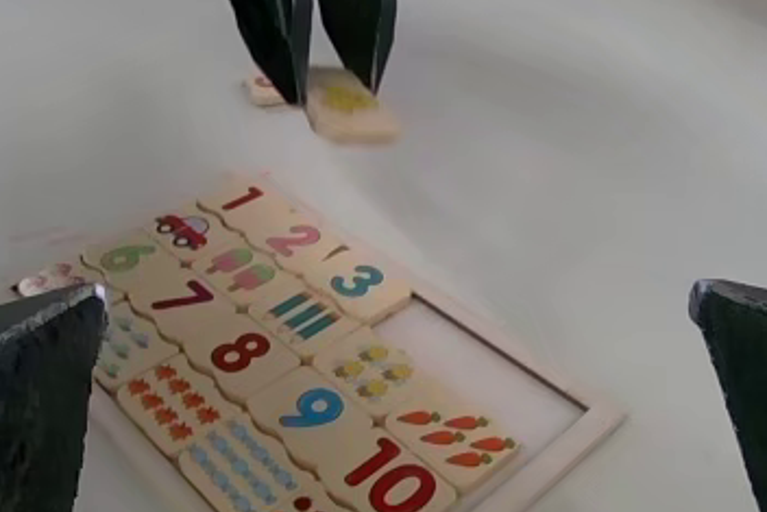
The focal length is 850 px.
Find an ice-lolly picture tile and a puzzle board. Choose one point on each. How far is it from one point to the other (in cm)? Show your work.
Ice-lolly picture tile: pixel (234, 462), depth ≈ 25.6 cm
Puzzle board: pixel (341, 430), depth ≈ 26.6 cm
Difference across the image ≈ 3.3 cm
Depth difference = 26.6 − 25.6 = 1.0 cm
Straight-line distance = √(difference across the image² + depth difference²) = √(3.3² + 1.0²) = 3.4 cm
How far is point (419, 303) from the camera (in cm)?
31.5
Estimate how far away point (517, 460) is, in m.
0.26
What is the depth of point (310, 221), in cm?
35.5
